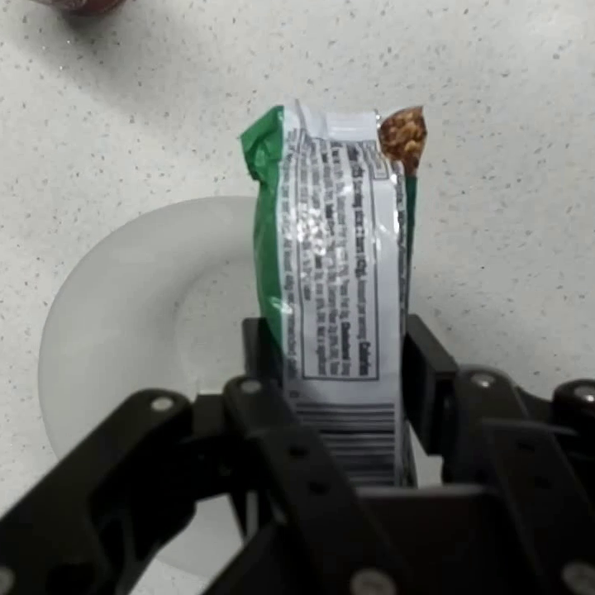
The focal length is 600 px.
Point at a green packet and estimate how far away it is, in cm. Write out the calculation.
Location: (333, 162)
Opposite edges: (257, 291), (406, 296)
Apparent span = √((406 - 257)² + (296 - 291)²) = 149 px
Real span ≈ 3.8 cm
Depth = focal length × real span / apparent span = 600 × 3.8 / 149 = 15.3 cm
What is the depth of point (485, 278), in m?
0.33
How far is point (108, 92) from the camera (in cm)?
34.0
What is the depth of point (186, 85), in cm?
33.1
